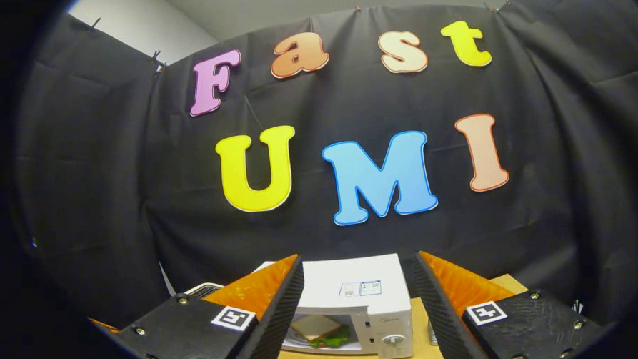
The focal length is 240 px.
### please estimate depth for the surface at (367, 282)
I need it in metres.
I'd say 0.479 m.

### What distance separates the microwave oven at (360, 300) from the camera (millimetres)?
It's about 402 mm away.

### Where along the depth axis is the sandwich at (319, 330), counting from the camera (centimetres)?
51.8 cm from the camera.

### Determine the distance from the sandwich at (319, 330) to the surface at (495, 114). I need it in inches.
It comes to 39.7 in.

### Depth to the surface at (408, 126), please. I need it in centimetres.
That's 70.8 cm.

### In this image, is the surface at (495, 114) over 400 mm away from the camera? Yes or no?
yes

